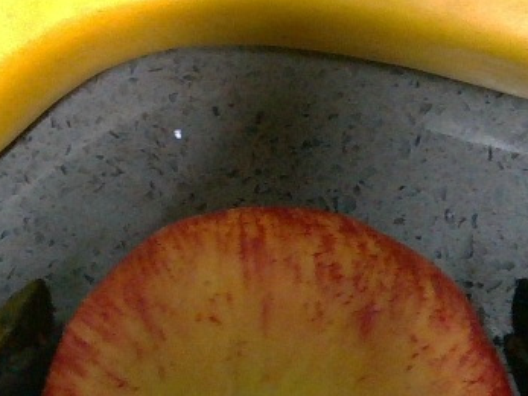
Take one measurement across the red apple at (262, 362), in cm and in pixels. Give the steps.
Real size ≈ 5.5 cm
Edges: (54, 362), (499, 362)
Size in pixels = 499 − 54 = 445 px
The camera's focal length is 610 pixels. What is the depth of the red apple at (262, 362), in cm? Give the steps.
Distance from the camera = focal length × real size ÷ size in pixels = 610 × 5.5 ÷ 445 = 7.5 cm
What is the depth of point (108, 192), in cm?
14.4
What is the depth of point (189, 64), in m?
0.147
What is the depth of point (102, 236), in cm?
14.2
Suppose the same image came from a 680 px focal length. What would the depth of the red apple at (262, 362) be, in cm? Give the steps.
Distance from the camera = focal length × real size ÷ size in pixels = 680 × 5.5 ÷ 445 = 8.4 cm
